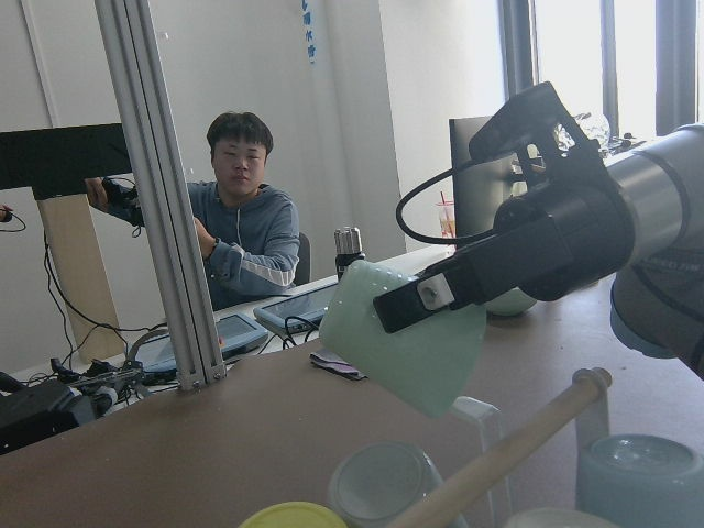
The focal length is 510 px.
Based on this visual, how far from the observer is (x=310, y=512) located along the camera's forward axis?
229 millimetres

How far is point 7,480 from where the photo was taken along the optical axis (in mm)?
585

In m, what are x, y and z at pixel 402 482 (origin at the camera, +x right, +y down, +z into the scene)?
(0.024, 0.104, 0.246)

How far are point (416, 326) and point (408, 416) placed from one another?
14.23 inches

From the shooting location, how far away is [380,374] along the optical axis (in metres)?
0.280

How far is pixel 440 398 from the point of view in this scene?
0.900 feet

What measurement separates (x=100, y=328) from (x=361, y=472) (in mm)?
1144

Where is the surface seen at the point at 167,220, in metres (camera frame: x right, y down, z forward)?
(-0.254, -0.064, 0.705)

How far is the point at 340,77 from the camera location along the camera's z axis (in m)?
2.606

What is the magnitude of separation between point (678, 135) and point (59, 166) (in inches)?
47.81

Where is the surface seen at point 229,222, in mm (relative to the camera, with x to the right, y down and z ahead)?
(-414, -149, 1718)

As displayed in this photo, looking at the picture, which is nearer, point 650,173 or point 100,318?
point 650,173

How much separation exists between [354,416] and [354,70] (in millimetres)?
2232

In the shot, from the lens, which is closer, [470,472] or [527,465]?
[470,472]

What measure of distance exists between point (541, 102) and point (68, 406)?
745 mm

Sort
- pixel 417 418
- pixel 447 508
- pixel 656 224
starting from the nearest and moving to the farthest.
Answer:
pixel 447 508
pixel 656 224
pixel 417 418

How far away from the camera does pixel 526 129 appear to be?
29.2 cm

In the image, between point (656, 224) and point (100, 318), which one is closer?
point (656, 224)

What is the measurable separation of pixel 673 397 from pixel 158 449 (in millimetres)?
595

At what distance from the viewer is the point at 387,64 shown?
7.870 feet

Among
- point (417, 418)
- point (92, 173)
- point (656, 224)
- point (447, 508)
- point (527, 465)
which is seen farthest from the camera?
point (92, 173)

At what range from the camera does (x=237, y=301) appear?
1598 mm

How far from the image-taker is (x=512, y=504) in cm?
44.0
